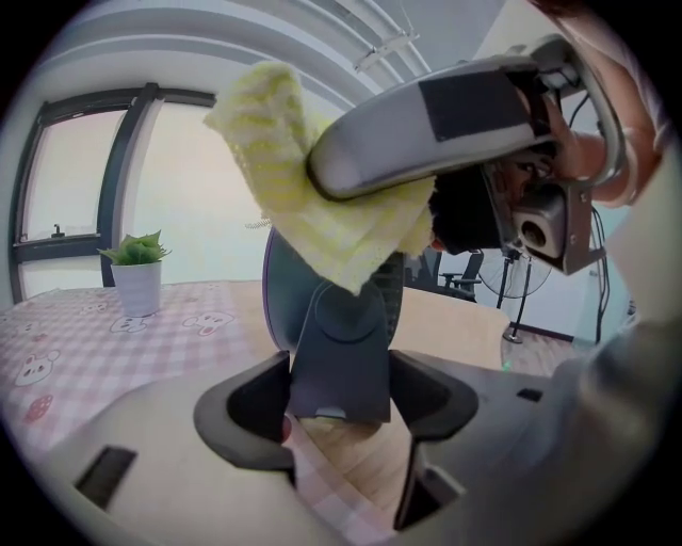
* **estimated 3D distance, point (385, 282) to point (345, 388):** 5.9 cm
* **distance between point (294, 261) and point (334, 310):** 3.5 cm
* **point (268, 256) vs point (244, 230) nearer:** Point (268, 256)
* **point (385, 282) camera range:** 8.6 cm
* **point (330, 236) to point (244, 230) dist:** 100.3 cm
